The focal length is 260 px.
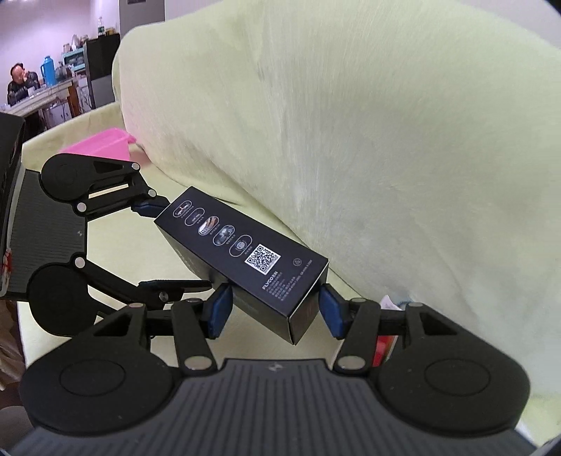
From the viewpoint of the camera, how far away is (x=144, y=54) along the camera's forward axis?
0.628m

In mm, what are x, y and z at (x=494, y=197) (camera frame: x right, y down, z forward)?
(211, -26, 185)

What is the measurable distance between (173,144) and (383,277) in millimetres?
566

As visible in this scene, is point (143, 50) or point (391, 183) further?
point (143, 50)

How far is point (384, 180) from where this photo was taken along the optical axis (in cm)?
27.6

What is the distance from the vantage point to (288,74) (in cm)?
32.0

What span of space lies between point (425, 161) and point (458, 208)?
6.0 cm

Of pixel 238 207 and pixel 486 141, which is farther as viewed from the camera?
pixel 238 207

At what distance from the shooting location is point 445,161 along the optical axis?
214 mm

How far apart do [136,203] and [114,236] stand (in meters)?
0.408

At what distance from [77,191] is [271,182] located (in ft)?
1.084

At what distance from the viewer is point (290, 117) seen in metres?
0.350

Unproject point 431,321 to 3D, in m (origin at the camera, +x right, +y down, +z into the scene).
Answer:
(0.053, 0.033, 0.073)

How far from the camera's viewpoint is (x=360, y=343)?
6.4cm

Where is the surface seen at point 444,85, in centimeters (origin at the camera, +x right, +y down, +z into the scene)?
(16.2, -13.3, 18.6)

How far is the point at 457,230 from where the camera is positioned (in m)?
0.228

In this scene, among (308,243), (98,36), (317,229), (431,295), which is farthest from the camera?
(98,36)

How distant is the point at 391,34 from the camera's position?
0.203 meters

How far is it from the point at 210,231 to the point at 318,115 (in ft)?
0.779

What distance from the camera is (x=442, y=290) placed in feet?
0.870

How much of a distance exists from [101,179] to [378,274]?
34.0cm

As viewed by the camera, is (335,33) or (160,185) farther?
(160,185)

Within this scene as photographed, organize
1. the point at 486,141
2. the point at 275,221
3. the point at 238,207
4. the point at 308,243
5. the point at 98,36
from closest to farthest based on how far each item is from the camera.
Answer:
the point at 486,141, the point at 308,243, the point at 275,221, the point at 238,207, the point at 98,36
